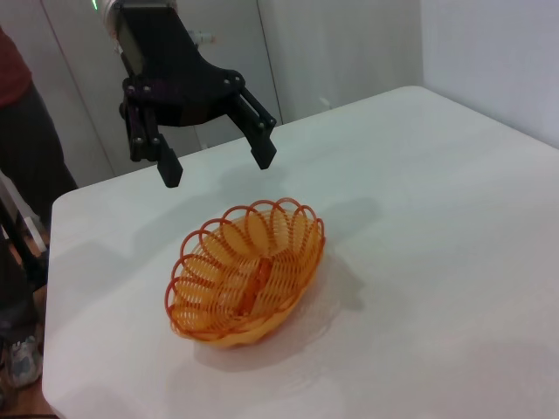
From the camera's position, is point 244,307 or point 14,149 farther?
point 14,149

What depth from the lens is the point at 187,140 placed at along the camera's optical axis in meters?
1.98

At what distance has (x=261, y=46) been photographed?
184.7 cm

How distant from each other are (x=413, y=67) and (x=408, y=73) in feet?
0.14

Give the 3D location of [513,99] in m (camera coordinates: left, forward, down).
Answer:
(-0.296, 0.694, -0.145)

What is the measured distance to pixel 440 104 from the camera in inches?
31.41

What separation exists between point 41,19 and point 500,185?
5.257 feet

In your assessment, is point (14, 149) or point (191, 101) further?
point (14, 149)

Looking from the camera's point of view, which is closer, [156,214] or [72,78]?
[156,214]

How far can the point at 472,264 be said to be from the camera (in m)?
0.49

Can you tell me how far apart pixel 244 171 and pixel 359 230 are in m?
0.22

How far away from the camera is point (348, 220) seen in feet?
1.90

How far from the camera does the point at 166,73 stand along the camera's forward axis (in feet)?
1.30

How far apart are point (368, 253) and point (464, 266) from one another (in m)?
0.09

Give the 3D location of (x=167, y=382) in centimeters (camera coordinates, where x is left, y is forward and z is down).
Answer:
(9.4, 42.5, 13.7)

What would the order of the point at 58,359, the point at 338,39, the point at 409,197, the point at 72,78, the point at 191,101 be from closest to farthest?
the point at 191,101, the point at 58,359, the point at 409,197, the point at 338,39, the point at 72,78

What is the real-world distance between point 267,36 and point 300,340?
153.0cm

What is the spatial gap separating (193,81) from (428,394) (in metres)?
0.29

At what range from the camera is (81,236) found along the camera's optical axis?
63.9cm

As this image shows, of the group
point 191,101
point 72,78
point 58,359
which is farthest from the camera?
point 72,78

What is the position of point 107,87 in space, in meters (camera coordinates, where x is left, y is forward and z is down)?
(0.612, 1.839, -0.426)

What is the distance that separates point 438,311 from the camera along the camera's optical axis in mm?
446

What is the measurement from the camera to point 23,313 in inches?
64.61
